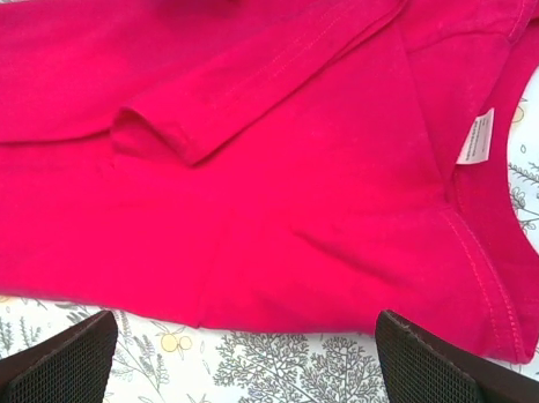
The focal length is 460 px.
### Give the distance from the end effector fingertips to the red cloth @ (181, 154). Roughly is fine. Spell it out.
Sixteen centimetres.

